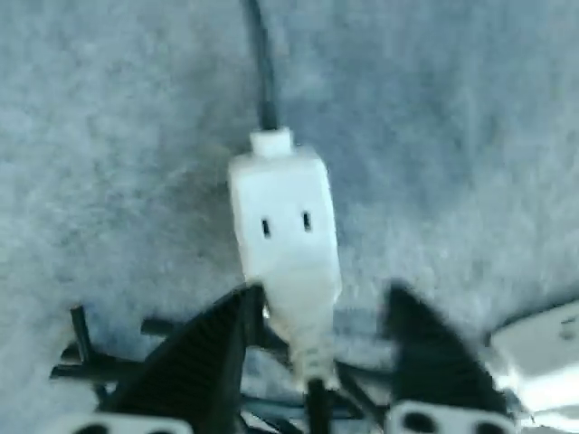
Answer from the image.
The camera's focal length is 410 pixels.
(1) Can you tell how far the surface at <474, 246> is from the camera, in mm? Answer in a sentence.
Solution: The depth of the surface at <474, 246> is 147 mm.
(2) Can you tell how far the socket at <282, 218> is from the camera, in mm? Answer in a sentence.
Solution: The depth of the socket at <282, 218> is 125 mm.
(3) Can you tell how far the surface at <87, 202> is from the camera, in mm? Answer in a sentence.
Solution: The depth of the surface at <87, 202> is 125 mm.
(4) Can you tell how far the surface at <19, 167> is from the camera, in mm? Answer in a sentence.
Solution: The depth of the surface at <19, 167> is 119 mm.
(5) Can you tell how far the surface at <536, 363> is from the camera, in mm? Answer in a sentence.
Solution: The depth of the surface at <536, 363> is 145 mm.
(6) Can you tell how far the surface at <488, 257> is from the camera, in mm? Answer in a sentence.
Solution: The depth of the surface at <488, 257> is 150 mm.
